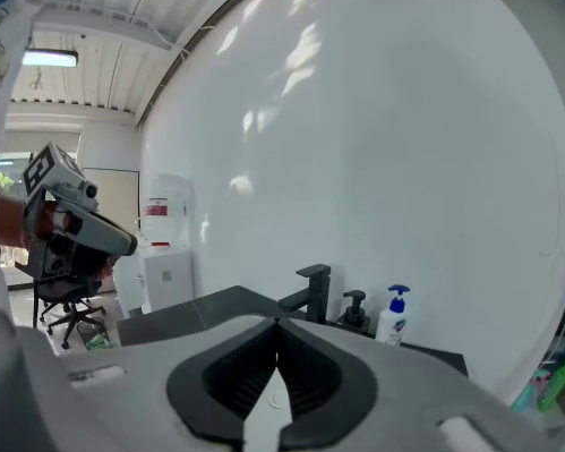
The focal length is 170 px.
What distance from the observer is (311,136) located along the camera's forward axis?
0.487m

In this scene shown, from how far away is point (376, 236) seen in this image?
1.298 feet

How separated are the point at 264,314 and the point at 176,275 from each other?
0.693 m

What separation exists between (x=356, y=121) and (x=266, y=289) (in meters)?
0.622

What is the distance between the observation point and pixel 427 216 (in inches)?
12.76

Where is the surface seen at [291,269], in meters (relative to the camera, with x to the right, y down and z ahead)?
(0.030, 0.141, 0.550)

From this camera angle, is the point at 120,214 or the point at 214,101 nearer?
the point at 214,101

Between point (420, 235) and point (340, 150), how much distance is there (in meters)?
0.297

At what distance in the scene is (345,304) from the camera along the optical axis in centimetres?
44.1

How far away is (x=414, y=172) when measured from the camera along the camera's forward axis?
1.100 ft

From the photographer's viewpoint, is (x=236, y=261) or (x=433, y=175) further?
(x=236, y=261)

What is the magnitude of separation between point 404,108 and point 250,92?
2.008ft

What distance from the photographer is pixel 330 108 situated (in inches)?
17.56

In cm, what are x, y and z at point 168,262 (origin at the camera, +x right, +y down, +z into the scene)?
(-64.9, 20.2, 84.9)

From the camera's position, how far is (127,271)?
1163mm

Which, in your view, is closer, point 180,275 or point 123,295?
point 180,275

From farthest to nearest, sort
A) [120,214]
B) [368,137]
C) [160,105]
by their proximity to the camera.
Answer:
[120,214] > [160,105] > [368,137]

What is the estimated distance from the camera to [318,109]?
1.532 feet

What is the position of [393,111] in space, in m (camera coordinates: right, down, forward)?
(0.281, -0.292, 0.348)

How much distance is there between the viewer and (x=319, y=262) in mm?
489

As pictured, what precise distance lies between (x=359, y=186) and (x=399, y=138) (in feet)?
0.512

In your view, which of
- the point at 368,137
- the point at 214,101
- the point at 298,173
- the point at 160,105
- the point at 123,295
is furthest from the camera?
the point at 160,105

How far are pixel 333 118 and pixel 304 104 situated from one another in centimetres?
12.5
